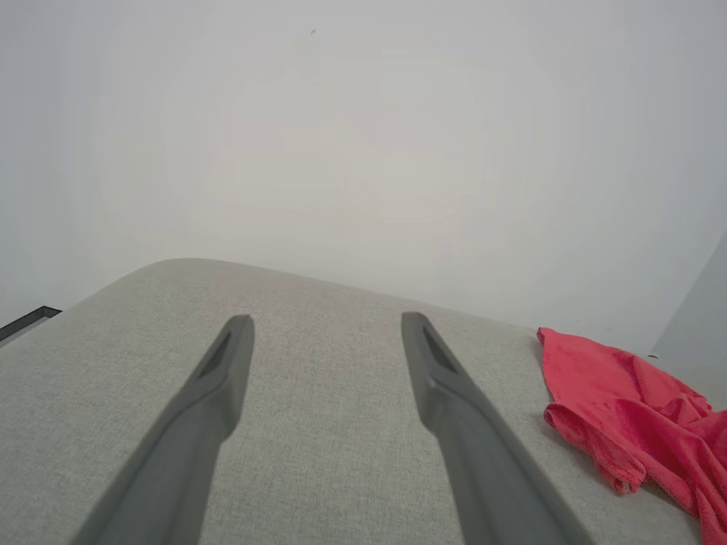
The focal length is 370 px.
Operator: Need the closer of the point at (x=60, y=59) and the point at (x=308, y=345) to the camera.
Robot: point at (x=308, y=345)
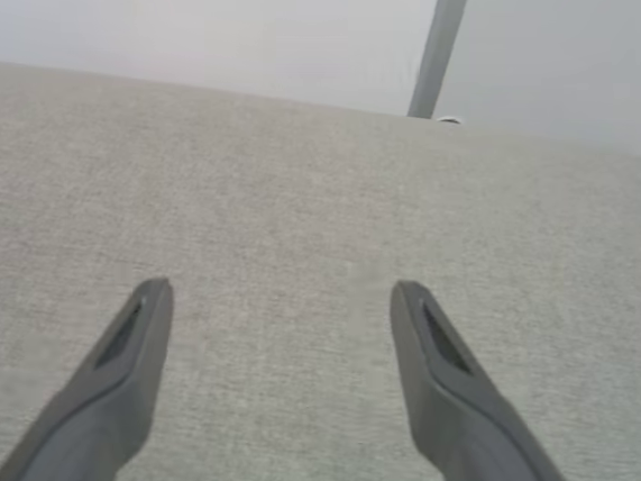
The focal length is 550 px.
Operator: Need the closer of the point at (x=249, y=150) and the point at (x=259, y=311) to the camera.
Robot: point at (x=259, y=311)
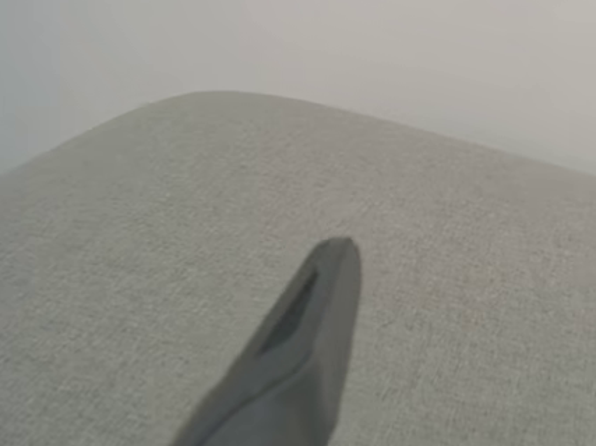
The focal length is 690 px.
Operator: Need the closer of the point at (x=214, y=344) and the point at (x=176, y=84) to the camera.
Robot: point at (x=214, y=344)
